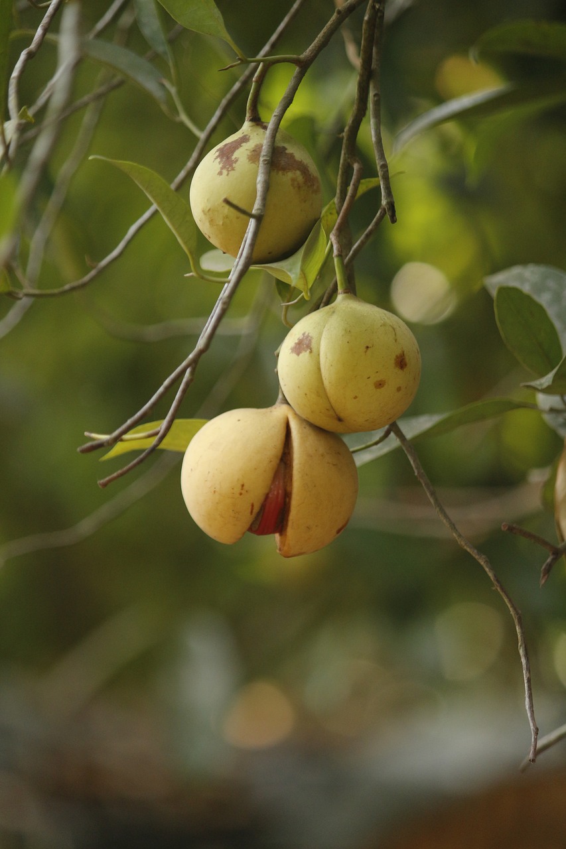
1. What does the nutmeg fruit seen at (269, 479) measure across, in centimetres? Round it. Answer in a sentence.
A grasp on the nutmeg fruit seen at (269, 479) requires a jaw opening of about 6 centimetres.
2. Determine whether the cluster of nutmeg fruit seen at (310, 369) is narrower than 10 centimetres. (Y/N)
Y
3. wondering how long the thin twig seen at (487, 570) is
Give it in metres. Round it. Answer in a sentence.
The length of the thin twig seen at (487, 570) is about 0.13 metres.
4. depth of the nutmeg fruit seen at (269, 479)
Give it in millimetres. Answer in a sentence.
The z-distance from the camera to the nutmeg fruit seen at (269, 479) is 427 millimetres.
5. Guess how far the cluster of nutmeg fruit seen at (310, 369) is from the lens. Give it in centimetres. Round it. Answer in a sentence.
The z-distance from the camera to the cluster of nutmeg fruit seen at (310, 369) is 42 centimetres.
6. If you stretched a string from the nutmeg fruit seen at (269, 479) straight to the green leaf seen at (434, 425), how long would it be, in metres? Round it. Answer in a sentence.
distance from the nutmeg fruit seen at (269, 479) to the green leaf seen at (434, 425) is roughly 0.13 metres
